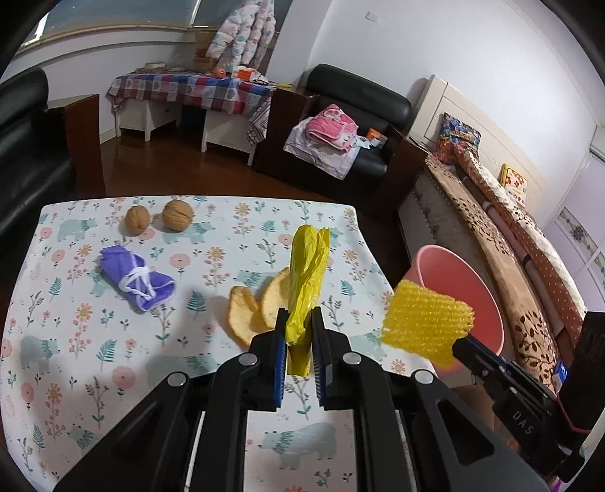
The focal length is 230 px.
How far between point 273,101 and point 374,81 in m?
0.96

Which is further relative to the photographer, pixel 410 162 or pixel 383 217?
pixel 383 217

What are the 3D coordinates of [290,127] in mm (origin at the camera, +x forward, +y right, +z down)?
(1123, -51, -699)

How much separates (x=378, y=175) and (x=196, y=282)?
120.6 cm

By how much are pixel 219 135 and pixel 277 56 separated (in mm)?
825

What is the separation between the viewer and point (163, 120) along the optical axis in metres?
1.36

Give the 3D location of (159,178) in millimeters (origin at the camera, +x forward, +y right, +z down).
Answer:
(1088, -793, -443)

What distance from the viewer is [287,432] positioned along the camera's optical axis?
153mm

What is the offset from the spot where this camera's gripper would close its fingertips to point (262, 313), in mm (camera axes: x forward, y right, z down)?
(78, -35, 18)

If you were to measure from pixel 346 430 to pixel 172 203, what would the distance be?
29.9 centimetres

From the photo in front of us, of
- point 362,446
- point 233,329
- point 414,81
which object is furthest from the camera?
point 414,81

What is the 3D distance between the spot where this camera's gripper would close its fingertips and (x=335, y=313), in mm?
133

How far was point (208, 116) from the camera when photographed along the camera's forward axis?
3.862 feet

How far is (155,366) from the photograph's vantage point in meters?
0.15

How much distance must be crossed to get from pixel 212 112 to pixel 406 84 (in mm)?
1470

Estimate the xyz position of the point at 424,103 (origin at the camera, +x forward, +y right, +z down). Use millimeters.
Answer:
(1288, 937, -1153)

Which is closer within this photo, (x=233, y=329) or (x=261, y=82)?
(x=233, y=329)

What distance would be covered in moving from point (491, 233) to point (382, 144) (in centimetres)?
93.1

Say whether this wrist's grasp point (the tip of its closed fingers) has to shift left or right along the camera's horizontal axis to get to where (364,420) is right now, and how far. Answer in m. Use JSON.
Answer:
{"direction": "right", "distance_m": 0.017}

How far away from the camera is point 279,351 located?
0.08m

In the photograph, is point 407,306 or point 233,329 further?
point 233,329

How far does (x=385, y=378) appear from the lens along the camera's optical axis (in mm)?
64

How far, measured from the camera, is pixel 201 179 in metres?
1.18

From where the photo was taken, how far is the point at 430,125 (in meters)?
1.38

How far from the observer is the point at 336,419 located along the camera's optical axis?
0.17 meters

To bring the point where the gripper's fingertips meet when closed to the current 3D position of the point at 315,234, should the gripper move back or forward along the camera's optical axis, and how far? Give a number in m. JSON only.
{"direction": "forward", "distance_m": 0.020}

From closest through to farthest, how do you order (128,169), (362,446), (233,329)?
(362,446) → (233,329) → (128,169)
